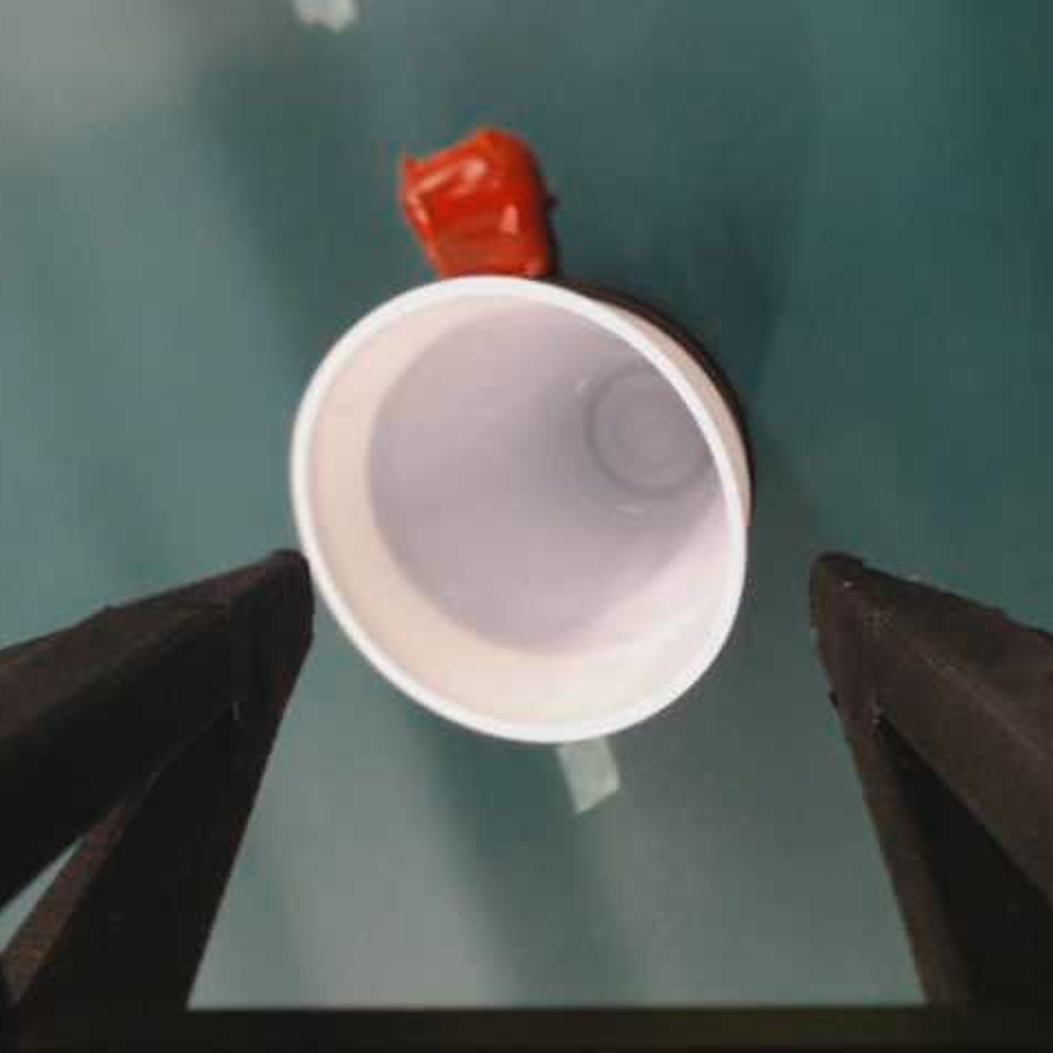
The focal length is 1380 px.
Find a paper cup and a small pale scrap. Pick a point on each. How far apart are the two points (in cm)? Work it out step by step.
Paper cup: pixel (521, 499), depth ~ 28.5 cm
Small pale scrap: pixel (589, 775), depth ~ 33.4 cm
Difference in the image plane ~ 6.5 cm
Depth difference = 33.4 - 28.5 = 4.9 cm
Distance = sqrt(difference in the image plane**2 + depth difference**2) = sqrt(6.5**2 + 4.9**2) = 8.1 cm
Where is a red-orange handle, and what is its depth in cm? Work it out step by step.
Pixel: (477, 202)
Opposite edges: (405, 211), (550, 200)
Apparent size = sqrt((550 - 405)**2 + (211 - 200)**2) = 145 px
True size ~ 2.6 cm
Distance = focal length * true size / apparent size = 1380 * 2.6 / 145 = 24.7 cm
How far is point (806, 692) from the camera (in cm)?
32.8
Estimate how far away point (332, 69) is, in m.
0.297
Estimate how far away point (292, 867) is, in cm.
34.3
